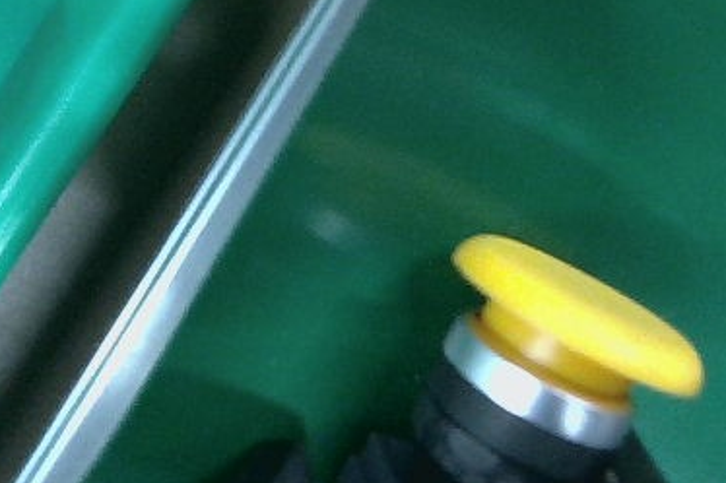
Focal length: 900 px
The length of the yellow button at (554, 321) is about 3.7 cm.
